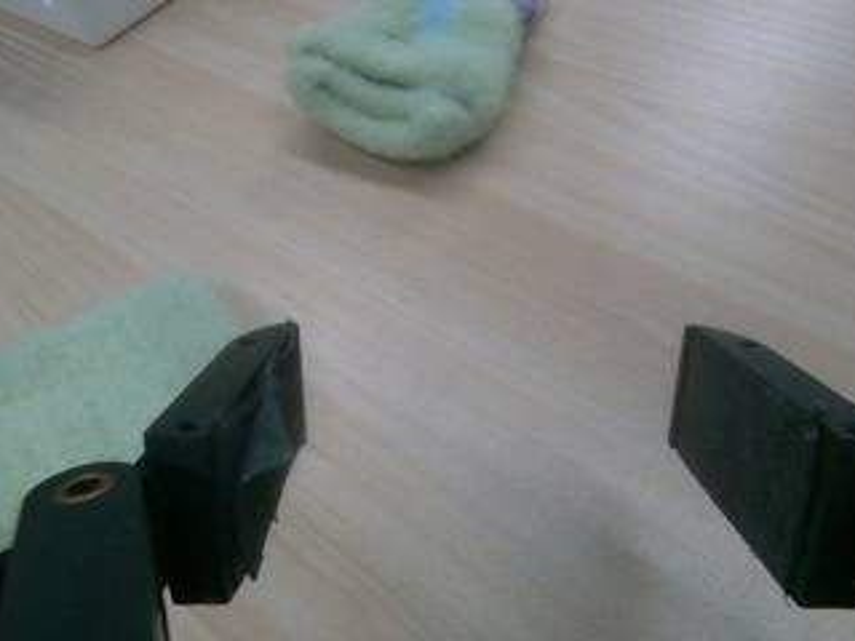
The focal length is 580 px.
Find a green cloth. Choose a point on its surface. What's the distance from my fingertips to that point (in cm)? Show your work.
Where the fingertips would meet: pixel (480, 354), depth ~ 11.2 cm
Green cloth: pixel (402, 68), depth ~ 17.8 cm
Ahead = object depth - fingertip depth = 17.8 - 11.2 = 6.6 cm
Right of the fingertips ~ -1.9 cm
Down from the fingertips ~ -8.4 cm
Straight-line distance = sqrt(ahead**2 + right**2 + down**2) = sqrt(6.6**2 + (-1.9)**2 + (-8.4)**2) = 10.9 cm
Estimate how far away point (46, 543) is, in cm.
5.4
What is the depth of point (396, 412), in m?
0.147
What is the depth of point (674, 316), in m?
0.153
